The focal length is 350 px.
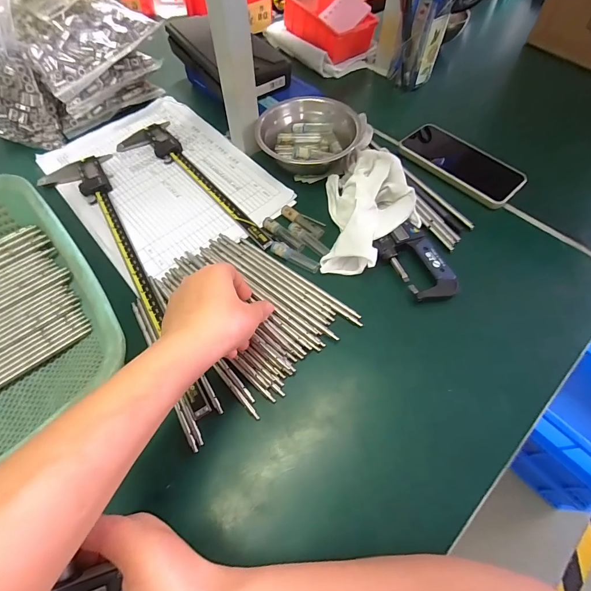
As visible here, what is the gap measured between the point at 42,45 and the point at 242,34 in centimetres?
26.9

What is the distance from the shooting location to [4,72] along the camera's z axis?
1.360 ft

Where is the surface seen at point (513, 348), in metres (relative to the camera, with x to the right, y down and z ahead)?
(0.233, 0.056, 0.371)

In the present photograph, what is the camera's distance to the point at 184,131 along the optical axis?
0.486 meters

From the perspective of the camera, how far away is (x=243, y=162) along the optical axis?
45.4 centimetres

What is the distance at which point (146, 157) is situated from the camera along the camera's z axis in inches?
18.23

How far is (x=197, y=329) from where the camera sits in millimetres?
222

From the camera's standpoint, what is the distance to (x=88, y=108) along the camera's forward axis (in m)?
0.472

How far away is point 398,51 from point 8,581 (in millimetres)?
658

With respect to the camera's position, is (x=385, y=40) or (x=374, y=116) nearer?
(x=385, y=40)

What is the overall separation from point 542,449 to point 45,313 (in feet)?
3.184

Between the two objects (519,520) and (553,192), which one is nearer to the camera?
(553,192)

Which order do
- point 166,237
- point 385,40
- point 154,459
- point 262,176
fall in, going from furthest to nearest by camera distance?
point 385,40, point 262,176, point 166,237, point 154,459

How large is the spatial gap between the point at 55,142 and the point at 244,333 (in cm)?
43.9

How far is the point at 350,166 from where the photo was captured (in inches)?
16.79

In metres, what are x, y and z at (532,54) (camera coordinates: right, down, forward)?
(0.411, -0.418, 0.590)

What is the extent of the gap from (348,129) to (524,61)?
1.430ft

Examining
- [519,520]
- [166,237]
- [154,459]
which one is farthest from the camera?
[519,520]

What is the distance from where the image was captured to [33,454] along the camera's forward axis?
6.18 inches

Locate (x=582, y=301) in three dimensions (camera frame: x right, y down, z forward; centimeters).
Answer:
(28.8, 0.6, 34.7)

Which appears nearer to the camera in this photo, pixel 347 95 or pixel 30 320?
pixel 30 320

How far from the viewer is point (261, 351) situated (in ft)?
1.056

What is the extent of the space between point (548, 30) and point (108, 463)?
815 mm
